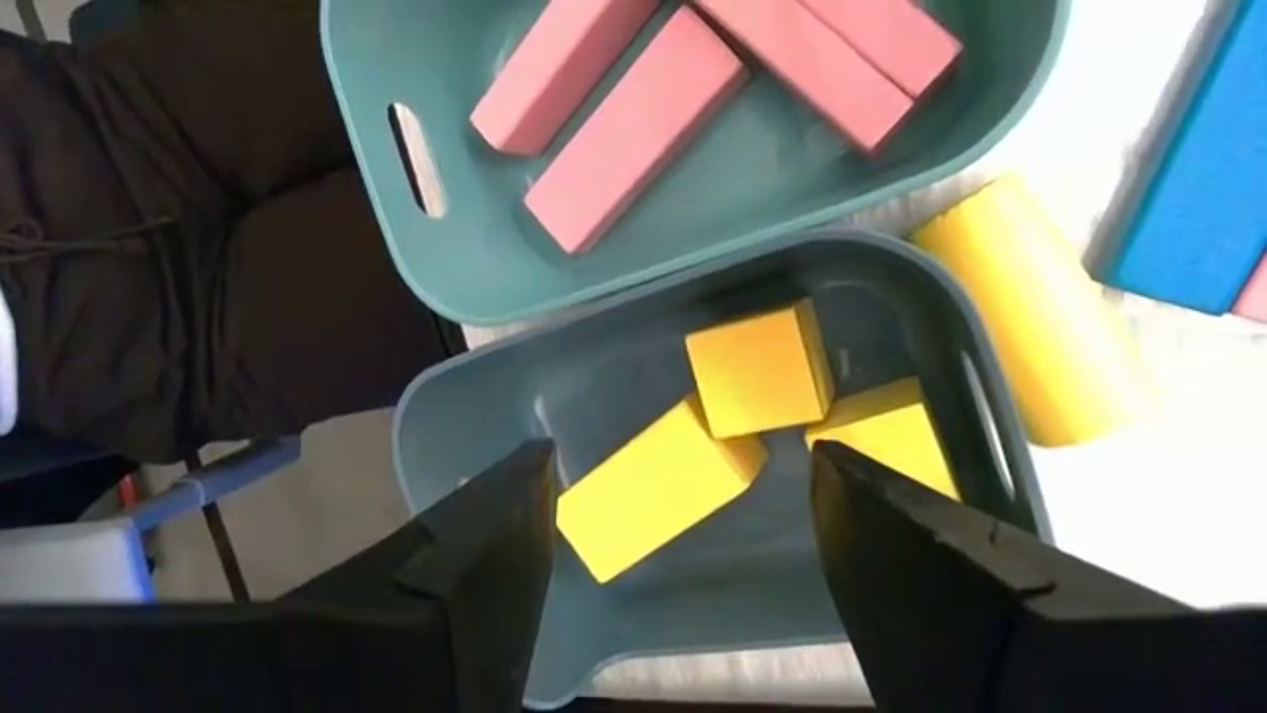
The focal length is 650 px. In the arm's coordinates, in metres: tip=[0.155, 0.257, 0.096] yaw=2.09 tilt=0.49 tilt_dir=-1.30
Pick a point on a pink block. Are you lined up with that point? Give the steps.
Pink block: pixel (579, 38)
Where the gripper would land: (789, 378)
Error right in the picture ~ -0.063 m
Error up in the picture ~ 0.085 m
Picture right, in the arm's axes = (cos(yaw), sin(yaw)) = (cos(2.09), sin(2.09)) = (-0.496, 0.868)
Picture up, in the arm's axes = (-sin(yaw), cos(yaw)) = (-0.868, -0.496)
Move = error right * picture right + error up * picture up = -0.063 * (-0.496, 0.868) + 0.085 * (-0.868, -0.496) = (-0.043, -0.097) m
Target = tip + move = (0.155, 0.257) + (-0.043, -0.097) = (0.112, 0.160) m
Distance to move = sqrt((-0.043)**2 + (-0.097)**2) = 0.106 m
Lined up (within 0.02 m)? 0.106 >= 0.02, so no
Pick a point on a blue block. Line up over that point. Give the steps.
Blue block: pixel (1184, 254)
Where the gripper would land: (789, 378)
Error right in the picture ~ 0.079 m
Error up in the picture ~ 0.032 m
Picture right, in the arm's axes = (cos(yaw), sin(yaw)) = (cos(2.09), sin(2.09)) = (-0.496, 0.868)
Picture up, in the arm's axes = (-sin(yaw), cos(yaw)) = (-0.868, -0.496)
Move = error right * picture right + error up * picture up = 0.079 * (-0.496, 0.868) + 0.032 * (-0.868, -0.496) = (-0.067, 0.053) m
Target = tip + move = (0.155, 0.257) + (-0.067, 0.053) = (0.088, 0.310) m
Distance to move = sqrt((-0.067)**2 + 0.053**2) = 0.085 m
Lined up already (within 0.02 m)? 0.085 >= 0.02, so no
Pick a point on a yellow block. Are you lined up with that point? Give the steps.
Yellow block: pixel (676, 474)
Where the gripper would land: (789, 378)
Error right in the picture ~ -0.030 m
Error up in the picture ~ -0.032 m
Picture right, in the arm's axes = (cos(yaw), sin(yaw)) = (cos(2.09), sin(2.09)) = (-0.496, 0.868)
Picture up, in the arm's axes = (-sin(yaw), cos(yaw)) = (-0.868, -0.496)
Move = error right * picture right + error up * picture up = -0.030 * (-0.496, 0.868) + (-0.032) * (-0.868, -0.496) = (0.043, -0.010) m
Target = tip + move = (0.155, 0.257) + (0.043, -0.010) = (0.198, 0.247) m
Distance to move = sqrt(0.043**2 + (-0.010)**2) = 0.044 m
Lined up (within 0.02 m)? 0.044 >= 0.02, so no
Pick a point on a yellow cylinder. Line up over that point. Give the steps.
Yellow cylinder: pixel (1066, 349)
Where the gripper would land: (789, 378)
Error right in the picture ~ 0.058 m
Error up in the picture ~ 0.012 m
Picture right, in the arm's axes = (cos(yaw), sin(yaw)) = (cos(2.09), sin(2.09)) = (-0.496, 0.868)
Picture up, in the arm's axes = (-sin(yaw), cos(yaw)) = (-0.868, -0.496)
Move = error right * picture right + error up * picture up = 0.058 * (-0.496, 0.868) + 0.012 * (-0.868, -0.496) = (-0.039, 0.044) m
Target = tip + move = (0.155, 0.257) + (-0.039, 0.044) = (0.116, 0.301) m
Distance to move = sqrt((-0.039)**2 + 0.044**2) = 0.059 m
Lined up already (within 0.02 m)? 0.059 >= 0.02, so no
